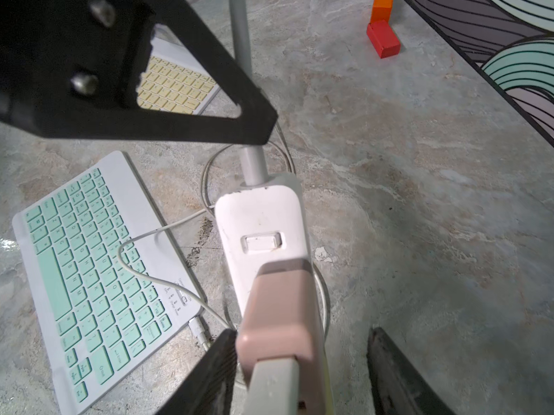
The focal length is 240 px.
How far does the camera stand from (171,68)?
1.338 feet

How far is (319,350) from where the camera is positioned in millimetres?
84

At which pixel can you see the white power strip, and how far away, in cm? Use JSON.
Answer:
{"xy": [263, 216], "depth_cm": 10.1}

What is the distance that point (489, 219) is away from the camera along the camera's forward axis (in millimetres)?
237

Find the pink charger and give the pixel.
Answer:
[278,308]

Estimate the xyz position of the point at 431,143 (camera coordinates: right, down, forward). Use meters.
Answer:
(0.194, -0.075, 0.279)

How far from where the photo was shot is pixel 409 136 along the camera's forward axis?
28.7 centimetres

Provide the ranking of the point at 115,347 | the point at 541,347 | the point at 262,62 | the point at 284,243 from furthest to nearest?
1. the point at 262,62
2. the point at 115,347
3. the point at 541,347
4. the point at 284,243

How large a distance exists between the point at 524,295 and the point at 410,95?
250 mm

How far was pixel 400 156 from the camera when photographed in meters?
0.280

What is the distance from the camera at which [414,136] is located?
0.939 ft

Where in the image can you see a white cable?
[171, 224]

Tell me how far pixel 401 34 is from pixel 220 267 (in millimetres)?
417

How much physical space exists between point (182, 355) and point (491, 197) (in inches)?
14.32

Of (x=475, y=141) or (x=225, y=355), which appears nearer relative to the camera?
(x=225, y=355)

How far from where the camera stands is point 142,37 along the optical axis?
0.296ft

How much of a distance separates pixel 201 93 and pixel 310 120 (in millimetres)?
179

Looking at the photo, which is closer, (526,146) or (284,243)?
(284,243)

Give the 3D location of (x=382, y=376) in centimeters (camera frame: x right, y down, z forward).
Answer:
(3.4, 5.0, 7.3)

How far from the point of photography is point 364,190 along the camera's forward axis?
0.272m
